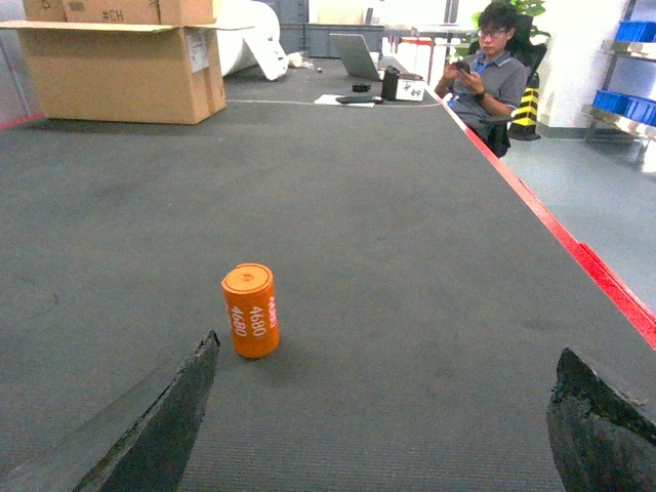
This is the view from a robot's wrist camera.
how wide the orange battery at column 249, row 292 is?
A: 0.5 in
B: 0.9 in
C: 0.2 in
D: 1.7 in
D
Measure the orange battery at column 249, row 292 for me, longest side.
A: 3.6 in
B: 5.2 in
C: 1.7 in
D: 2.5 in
A
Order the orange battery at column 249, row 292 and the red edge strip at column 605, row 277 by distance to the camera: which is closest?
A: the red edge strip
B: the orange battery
B
